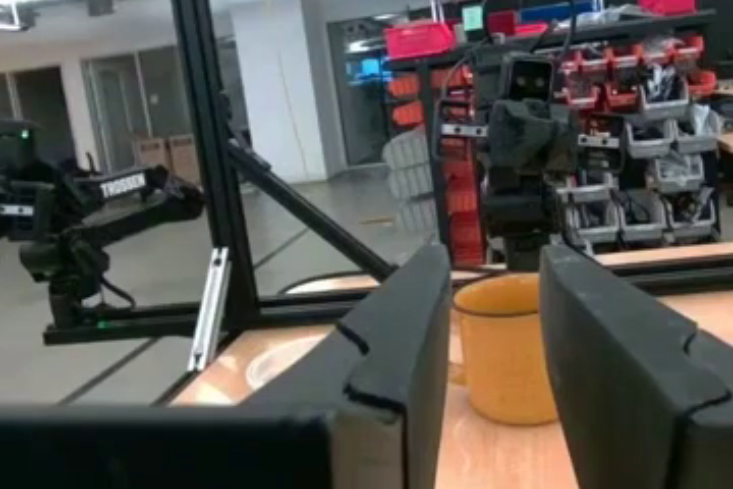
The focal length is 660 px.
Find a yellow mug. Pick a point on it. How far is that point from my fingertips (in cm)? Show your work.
Where the fingertips would meet: at (490, 271), depth ≈ 10.9 cm
Yellow mug: at (508, 392), depth ≈ 50.8 cm
Forward = object depth − fingertip depth = 50.8 − 10.9 = 39.9 cm
Right of the fingertips ≈ 5.2 cm
Down from the fingertips ≈ 16.1 cm
Distance = √(forward² + right² + down²) = √(39.9² + 5.2² + 16.1²) = 43.3 cm
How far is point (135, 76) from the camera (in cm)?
528.3
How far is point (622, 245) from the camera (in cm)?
232.6
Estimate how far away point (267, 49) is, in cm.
573.2
